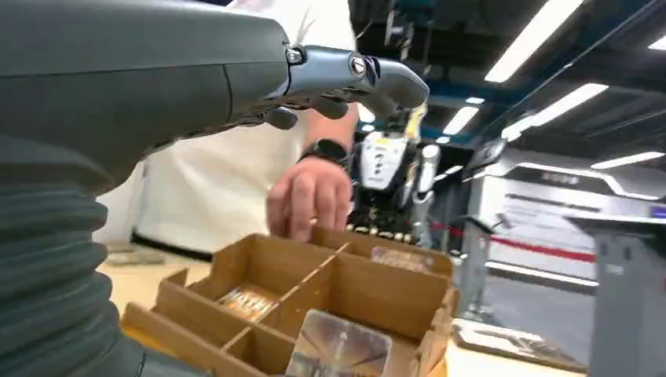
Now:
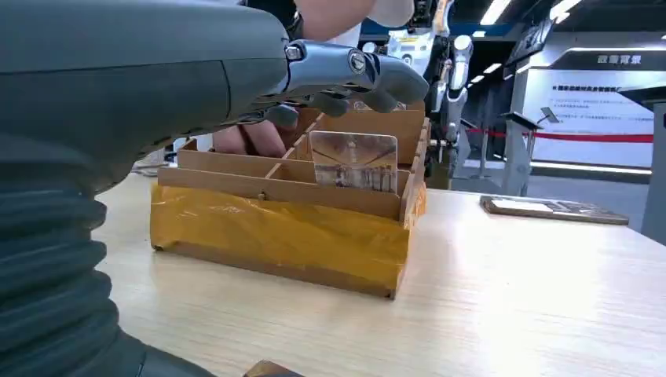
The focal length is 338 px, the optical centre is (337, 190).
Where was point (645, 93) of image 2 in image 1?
[588, 222]
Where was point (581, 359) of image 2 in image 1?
out of view
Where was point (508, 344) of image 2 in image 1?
out of view
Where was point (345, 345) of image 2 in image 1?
out of view
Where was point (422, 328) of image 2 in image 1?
out of view
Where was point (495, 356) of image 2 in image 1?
out of view
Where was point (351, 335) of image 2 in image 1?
out of view
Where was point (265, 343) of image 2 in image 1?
out of view
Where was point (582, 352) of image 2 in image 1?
out of view
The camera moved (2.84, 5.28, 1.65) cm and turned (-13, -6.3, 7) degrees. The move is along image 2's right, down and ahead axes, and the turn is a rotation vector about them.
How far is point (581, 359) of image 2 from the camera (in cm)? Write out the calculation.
Match in image 1: out of view, so can't triangulate
Estimated depth ≈ 16.0 cm
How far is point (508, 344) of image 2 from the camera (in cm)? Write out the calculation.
Match in image 1: out of view, so can't triangulate
Estimated depth ≈ 17.0 cm
